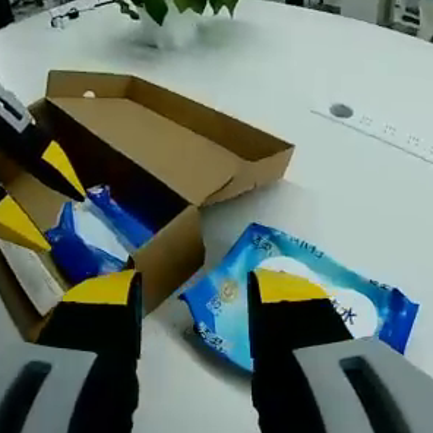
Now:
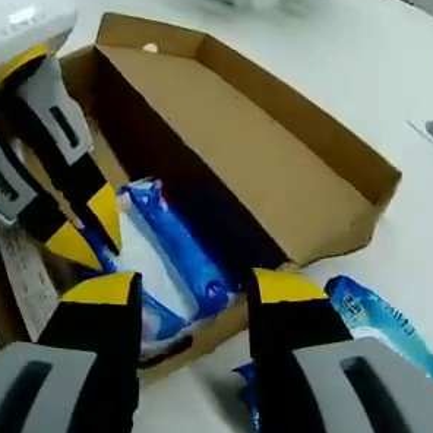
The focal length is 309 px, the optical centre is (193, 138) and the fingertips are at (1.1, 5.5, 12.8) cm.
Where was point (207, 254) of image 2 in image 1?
[145, 225]
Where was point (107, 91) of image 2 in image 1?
[63, 131]
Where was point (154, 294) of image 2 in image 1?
[111, 254]
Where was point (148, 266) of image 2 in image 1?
[104, 240]
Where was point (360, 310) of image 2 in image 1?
[271, 246]
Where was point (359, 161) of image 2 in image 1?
[252, 142]
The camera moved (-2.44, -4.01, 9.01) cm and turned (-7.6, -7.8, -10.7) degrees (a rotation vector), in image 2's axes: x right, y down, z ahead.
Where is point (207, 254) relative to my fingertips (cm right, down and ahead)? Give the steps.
In image 1: (145, 225)
Lens distortion: small
Without the rotation = (145, 225) rotated by (7.6, 7.8, 10.7) degrees = (177, 175)
Disparity in y = 175 - 254 = -79 px
Pixels from centre = 175 - 138 = 37 px
Depth = (focal length * move down - pixels from centre * move ahead) / disparity = (309 * (-4.01) - 37 * 9.01) / (-79) = (-1239.09 - 333.37) / (-79) = -1572.46 / (-79) = 19.9 cm
Right of the camera ≈ 1.0 cm
Down from the camera ≈ 7.9 cm
Offset = (right, down, depth) - fingertips = (1.0, 7.9, 19.9) - (1.1, 5.5, 12.8) = (-0.1, 2.4, 7.1) cm
Is that point where the fingertips would close? no
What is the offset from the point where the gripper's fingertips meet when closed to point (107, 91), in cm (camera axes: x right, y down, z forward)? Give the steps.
In image 1: (63, 131)
Lens distortion: small
Without the rotation = (63, 131) rotated by (7.6, 7.8, 10.7) degrees = (115, 71)
Disparity in y = 71 - 91 = -20 px
Pixels from centre = 71 - 138 = -67 px
Depth = (focal length * move down - pixels from centre * move ahead) / disparity = (309 * (-4.01) - (-67) * 9.01) / (-20) = (-1239.09 - (-603.67)) / (-20) = -635.42 / (-20) = 31.8 cm
Right of the camera ≈ -9.1 cm
Down from the camera ≈ -5.0 cm
Offset = (right, down, depth) - fingertips = (-9.1, -5.0, 31.8) - (1.1, 5.5, 12.8) = (-10.2, -10.5, 19.0) cm
Is that point where the fingertips would close? no
